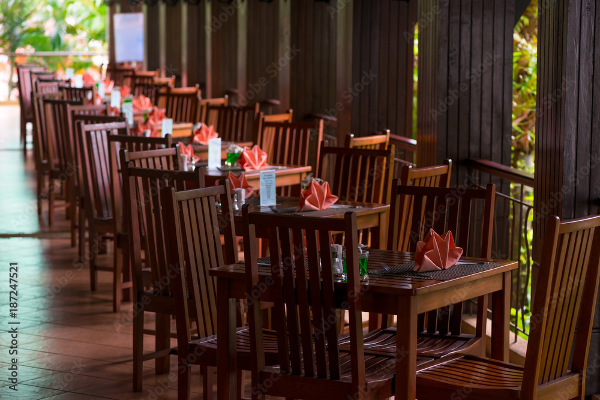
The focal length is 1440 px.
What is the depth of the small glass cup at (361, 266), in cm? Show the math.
Opposite edges: (363, 250), (363, 281)
Actual span: about 9.3 cm
Span in pixels = 281 - 250 = 31 px
Depth = focal length * actual span / span in pixels = 1440 * 9.3 / 31 = 432.0 cm
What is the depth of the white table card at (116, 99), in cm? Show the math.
Opposite edges: (118, 87), (117, 109)
Actual span: about 21.8 cm
Span in pixels = sqrt((118 - 117)^2 + (109 - 87)^2) = 22 px
Depth = focal length * actual span / span in pixels = 1440 * 21.8 / 22 = 1426.9 cm
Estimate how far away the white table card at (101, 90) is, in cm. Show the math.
Opposite edges: (101, 80), (101, 98)
Actual span: about 20.5 cm
Span in pixels = 98 - 80 = 18 px
Depth = focal length * actual span / span in pixels = 1440 * 20.5 / 18 = 1640.0 cm
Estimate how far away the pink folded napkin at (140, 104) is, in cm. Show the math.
Opposite edges: (132, 104), (150, 100)
Actual span: about 18.3 cm
Span in pixels = sqrt((150 - 132)^2 + (104 - 100)^2) = 18 px
Depth = focal length * actual span / span in pixels = 1440 * 18.3 / 18 = 1464.0 cm
